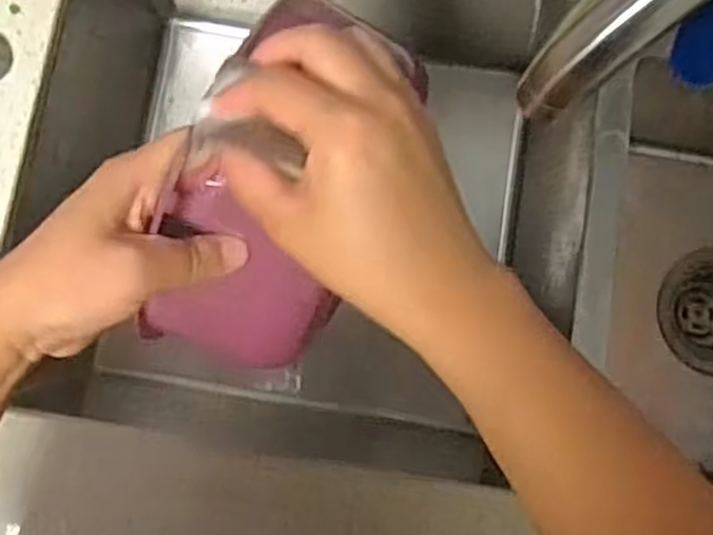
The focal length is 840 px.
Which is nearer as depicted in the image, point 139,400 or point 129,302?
point 129,302

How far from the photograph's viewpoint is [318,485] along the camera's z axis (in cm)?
54.4

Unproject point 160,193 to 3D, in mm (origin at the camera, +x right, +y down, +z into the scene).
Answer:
(-82, -32, 350)

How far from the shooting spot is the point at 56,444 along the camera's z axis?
1.773ft

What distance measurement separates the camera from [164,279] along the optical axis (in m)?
0.339

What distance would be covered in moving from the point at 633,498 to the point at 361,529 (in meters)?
0.250

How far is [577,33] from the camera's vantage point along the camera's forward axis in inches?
10.06

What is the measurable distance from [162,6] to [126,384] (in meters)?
0.335

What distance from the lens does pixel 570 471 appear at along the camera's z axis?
1.039 ft

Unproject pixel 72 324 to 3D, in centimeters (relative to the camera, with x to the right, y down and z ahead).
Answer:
(-11.2, 2.1, 33.4)

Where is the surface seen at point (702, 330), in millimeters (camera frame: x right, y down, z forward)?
(323, 56, 789)

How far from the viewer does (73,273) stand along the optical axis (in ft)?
1.083

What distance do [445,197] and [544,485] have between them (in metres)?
0.114

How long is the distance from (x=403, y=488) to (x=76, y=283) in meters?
0.279

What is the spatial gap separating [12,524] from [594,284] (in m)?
0.390

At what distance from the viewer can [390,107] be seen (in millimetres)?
304

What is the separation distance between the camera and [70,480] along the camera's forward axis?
0.537 m

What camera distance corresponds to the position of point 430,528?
527 mm

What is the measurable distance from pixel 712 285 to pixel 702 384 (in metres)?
0.097
